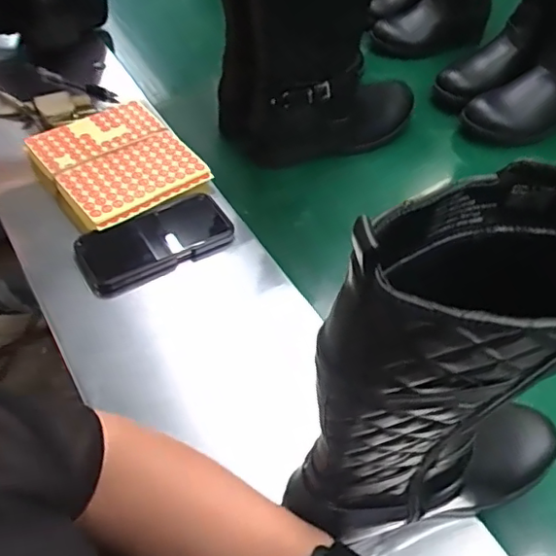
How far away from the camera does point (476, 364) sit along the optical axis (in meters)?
0.232

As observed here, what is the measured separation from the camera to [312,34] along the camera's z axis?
2.192ft

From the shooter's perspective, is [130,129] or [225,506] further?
[130,129]

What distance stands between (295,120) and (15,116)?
37.6 cm

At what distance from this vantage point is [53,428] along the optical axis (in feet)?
1.192

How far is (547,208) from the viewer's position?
269 millimetres

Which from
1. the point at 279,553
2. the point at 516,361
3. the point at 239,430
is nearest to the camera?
the point at 516,361

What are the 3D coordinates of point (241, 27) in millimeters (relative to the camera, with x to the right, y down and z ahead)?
(-42, -288, 669)

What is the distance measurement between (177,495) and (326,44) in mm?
528

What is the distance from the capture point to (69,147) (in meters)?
0.715

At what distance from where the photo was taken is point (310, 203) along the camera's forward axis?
826 mm

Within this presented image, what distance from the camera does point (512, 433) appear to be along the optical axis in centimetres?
49.1

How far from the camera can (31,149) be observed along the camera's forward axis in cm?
68.9

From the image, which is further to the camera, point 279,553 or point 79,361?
point 79,361

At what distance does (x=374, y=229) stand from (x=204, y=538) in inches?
10.28

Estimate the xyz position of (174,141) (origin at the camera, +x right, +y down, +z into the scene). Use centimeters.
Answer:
(-13.1, -17.3, 73.5)

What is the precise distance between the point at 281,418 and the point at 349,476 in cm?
73.0

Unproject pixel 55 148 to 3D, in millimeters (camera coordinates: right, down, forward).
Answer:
(-272, -159, 712)

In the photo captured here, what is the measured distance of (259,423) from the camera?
1.091 m

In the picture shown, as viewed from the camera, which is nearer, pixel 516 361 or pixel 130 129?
pixel 516 361

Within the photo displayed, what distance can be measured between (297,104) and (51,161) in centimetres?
30.5

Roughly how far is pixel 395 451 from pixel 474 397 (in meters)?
0.088

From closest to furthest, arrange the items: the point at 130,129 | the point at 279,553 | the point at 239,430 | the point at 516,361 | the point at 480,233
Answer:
the point at 516,361 → the point at 480,233 → the point at 279,553 → the point at 130,129 → the point at 239,430
